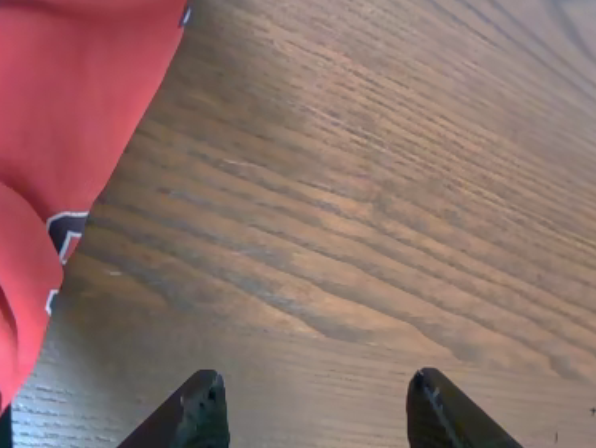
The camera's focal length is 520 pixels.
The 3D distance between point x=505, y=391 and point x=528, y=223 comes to 10.3 cm.
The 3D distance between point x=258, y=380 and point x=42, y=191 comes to 12.1 cm.
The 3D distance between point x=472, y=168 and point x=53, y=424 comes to 24.6 cm.
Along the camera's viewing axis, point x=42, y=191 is 19.7 cm out.
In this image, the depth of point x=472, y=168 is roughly 30.3 cm.
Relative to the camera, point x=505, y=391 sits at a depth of 30.4 cm.
